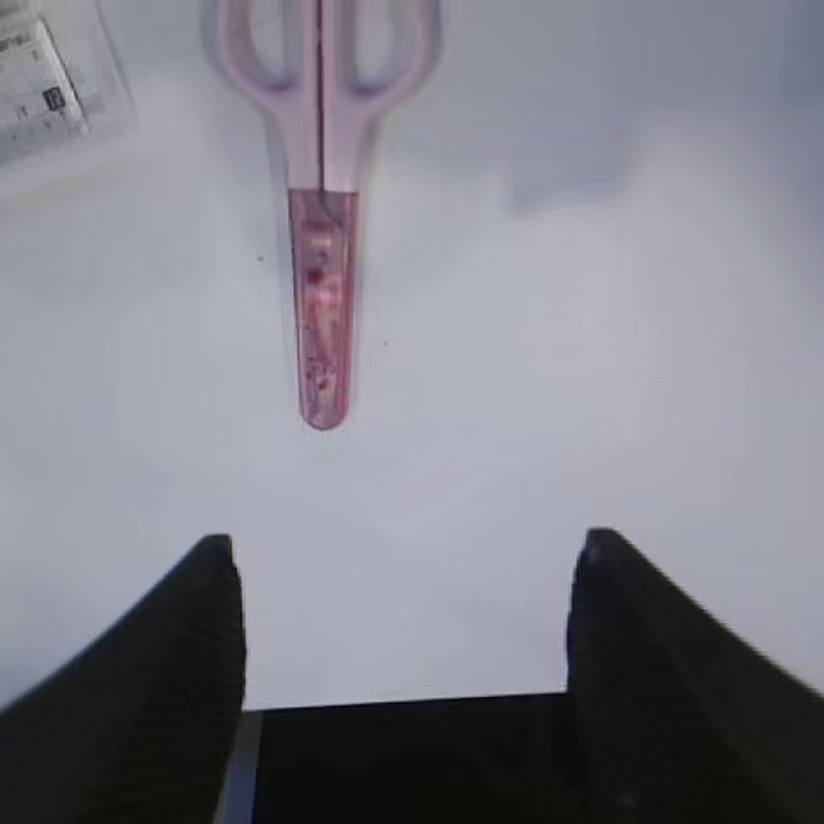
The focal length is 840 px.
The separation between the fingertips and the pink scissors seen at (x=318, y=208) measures 12 cm.
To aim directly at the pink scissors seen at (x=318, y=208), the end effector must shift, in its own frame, up.
